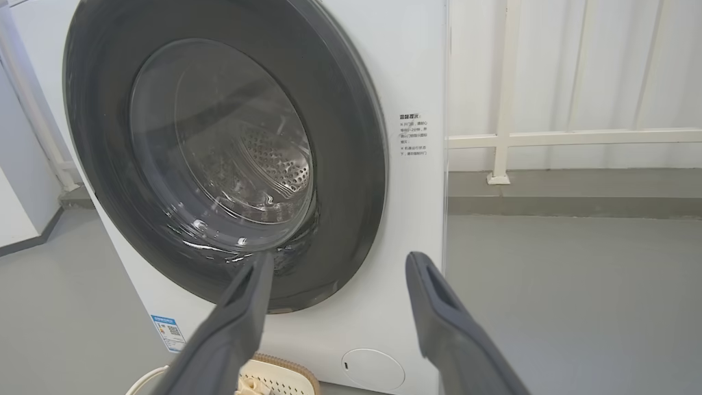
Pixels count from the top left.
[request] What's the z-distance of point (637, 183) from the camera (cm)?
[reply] 103.3 centimetres
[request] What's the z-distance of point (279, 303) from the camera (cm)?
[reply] 46.5 centimetres
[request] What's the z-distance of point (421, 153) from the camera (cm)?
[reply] 36.6 centimetres
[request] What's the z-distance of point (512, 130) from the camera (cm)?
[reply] 107.3 centimetres
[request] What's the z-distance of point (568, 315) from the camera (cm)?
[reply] 69.5 centimetres
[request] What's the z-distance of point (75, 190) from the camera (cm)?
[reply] 163.9 centimetres
